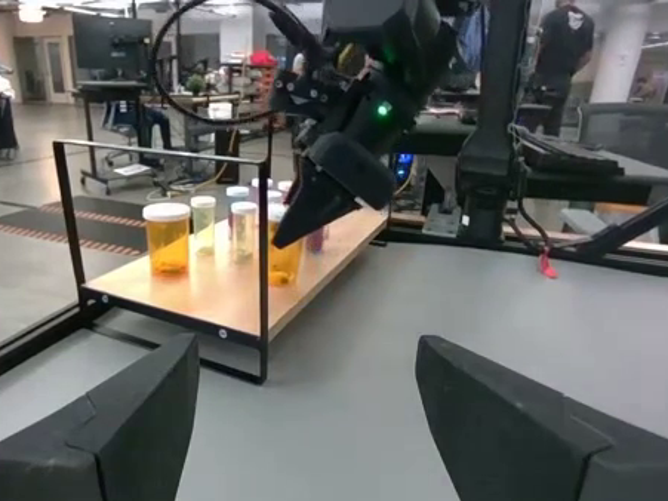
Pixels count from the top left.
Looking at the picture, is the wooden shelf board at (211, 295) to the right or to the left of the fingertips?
Left.

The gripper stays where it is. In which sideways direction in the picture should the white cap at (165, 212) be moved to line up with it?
Right.

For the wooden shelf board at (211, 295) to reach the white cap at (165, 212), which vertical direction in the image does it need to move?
Up.

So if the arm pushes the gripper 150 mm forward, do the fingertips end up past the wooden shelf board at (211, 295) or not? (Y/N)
N.

